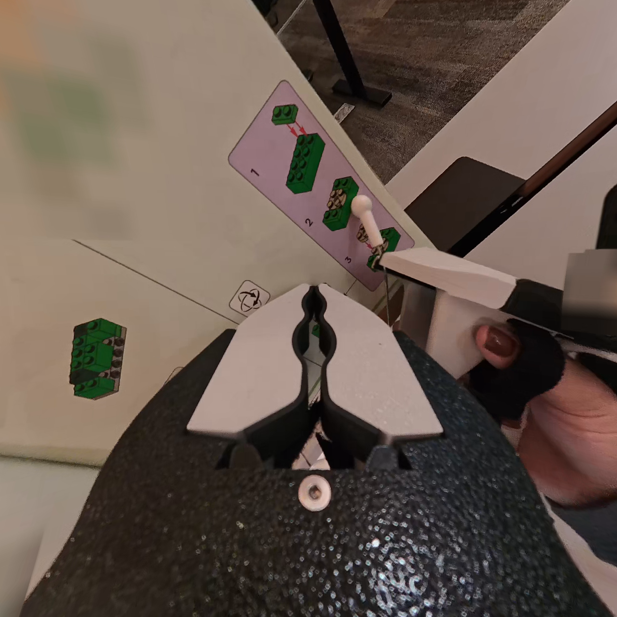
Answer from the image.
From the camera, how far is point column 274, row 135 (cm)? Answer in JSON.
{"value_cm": 10.9}
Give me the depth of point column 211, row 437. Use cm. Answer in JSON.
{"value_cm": 6.3}
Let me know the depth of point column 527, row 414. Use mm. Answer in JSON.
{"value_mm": 144}
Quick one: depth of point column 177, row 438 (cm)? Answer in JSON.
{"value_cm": 6.3}
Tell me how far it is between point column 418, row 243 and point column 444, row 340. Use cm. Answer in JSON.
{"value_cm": 6.5}
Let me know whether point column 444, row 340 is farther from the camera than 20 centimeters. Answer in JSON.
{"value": false}
